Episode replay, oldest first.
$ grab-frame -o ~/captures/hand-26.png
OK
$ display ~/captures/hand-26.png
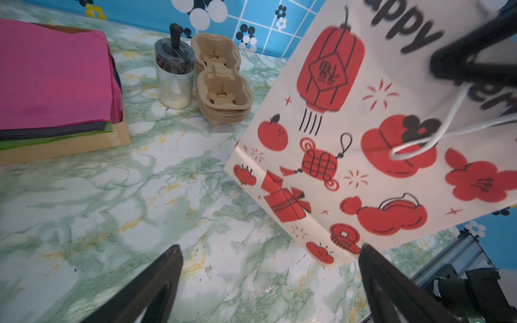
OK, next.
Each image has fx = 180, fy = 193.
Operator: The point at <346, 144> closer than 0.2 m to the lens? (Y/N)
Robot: Y
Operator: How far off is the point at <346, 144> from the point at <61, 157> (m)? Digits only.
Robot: 0.390
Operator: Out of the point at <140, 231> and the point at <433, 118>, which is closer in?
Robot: point at <433, 118>
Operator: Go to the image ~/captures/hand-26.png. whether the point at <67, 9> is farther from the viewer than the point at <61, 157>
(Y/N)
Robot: Y
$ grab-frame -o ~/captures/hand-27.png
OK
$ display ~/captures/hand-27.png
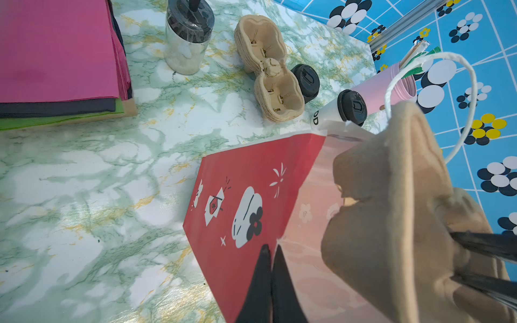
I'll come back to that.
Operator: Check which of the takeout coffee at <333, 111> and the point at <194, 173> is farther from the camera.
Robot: takeout coffee at <333, 111>
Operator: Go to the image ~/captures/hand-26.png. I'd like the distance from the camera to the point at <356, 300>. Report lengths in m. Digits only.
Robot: 0.333
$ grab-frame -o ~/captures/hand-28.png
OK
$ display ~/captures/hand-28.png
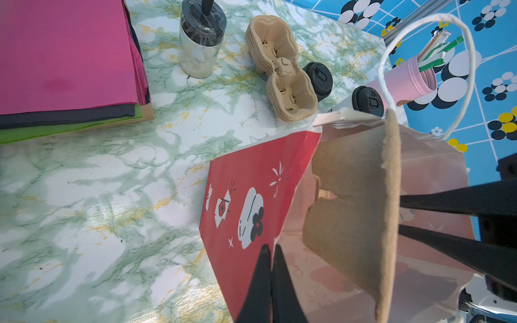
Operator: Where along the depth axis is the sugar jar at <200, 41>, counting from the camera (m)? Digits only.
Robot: 0.268
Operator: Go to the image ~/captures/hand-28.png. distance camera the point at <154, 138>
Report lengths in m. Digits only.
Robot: 0.295
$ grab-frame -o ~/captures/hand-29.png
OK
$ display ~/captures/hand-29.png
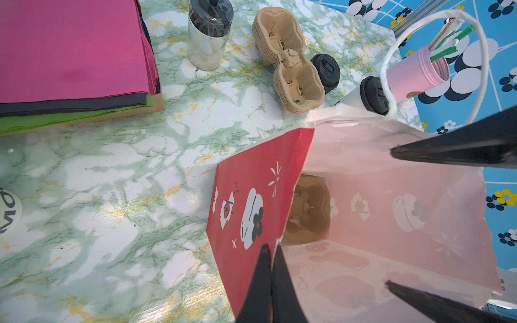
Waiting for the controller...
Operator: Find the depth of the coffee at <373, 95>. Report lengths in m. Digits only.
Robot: 0.378
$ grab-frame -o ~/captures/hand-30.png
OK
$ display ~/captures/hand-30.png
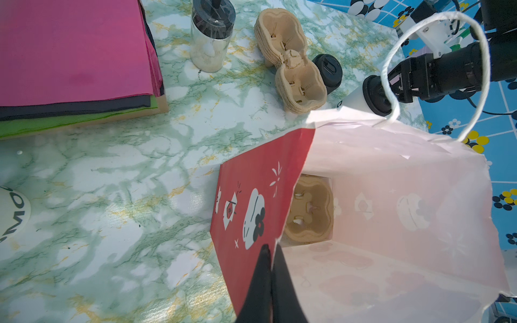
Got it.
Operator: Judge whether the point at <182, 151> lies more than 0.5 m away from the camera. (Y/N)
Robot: N
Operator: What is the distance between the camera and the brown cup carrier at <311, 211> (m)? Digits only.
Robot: 0.376
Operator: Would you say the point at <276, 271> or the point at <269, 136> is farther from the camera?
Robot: point at <269, 136>
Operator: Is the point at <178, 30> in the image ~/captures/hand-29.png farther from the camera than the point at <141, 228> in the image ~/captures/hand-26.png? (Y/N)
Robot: Y
